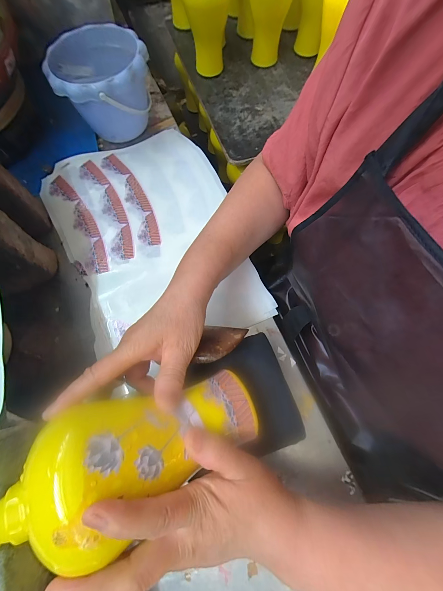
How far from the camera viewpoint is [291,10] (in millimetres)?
595

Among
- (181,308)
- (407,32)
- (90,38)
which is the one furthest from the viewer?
(90,38)

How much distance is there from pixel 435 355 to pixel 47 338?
438mm

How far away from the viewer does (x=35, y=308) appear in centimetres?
37.1

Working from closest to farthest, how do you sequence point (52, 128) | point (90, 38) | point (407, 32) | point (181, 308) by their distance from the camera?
point (407, 32), point (181, 308), point (90, 38), point (52, 128)

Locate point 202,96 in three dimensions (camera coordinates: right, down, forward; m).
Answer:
(-0.047, -0.484, 0.612)

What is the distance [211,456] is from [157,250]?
297 millimetres

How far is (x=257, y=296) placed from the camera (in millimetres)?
366

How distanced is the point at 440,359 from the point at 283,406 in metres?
0.151

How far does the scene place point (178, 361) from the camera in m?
0.221

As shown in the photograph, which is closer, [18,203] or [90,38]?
[18,203]

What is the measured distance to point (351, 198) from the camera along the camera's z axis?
0.204 m

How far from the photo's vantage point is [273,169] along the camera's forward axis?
302 mm

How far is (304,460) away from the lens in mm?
303

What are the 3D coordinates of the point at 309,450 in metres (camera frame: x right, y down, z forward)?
(0.108, 0.189, 0.306)

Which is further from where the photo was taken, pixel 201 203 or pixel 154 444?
pixel 201 203

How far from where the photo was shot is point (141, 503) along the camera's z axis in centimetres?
15.7

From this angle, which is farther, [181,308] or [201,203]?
[201,203]

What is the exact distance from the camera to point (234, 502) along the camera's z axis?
186 millimetres

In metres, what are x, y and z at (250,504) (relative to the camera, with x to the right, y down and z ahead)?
(0.021, 0.156, 0.188)

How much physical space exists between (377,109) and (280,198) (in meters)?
0.143

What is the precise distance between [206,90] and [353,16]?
57.8cm

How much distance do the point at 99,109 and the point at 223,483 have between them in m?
0.515
